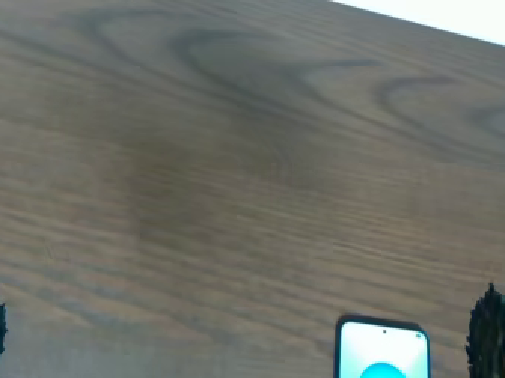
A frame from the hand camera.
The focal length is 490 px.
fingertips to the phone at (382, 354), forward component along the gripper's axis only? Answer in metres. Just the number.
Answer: 0.196
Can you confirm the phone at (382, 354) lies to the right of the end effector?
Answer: Yes
